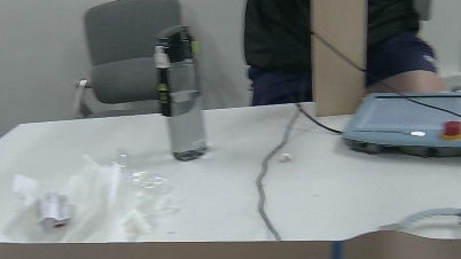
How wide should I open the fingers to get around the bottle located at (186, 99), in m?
0.073 metres
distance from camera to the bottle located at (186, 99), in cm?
96.5 centimetres
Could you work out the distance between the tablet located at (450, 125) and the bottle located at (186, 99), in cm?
44.1 centimetres
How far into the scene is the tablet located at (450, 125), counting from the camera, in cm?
84.6 centimetres
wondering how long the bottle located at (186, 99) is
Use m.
0.243 metres
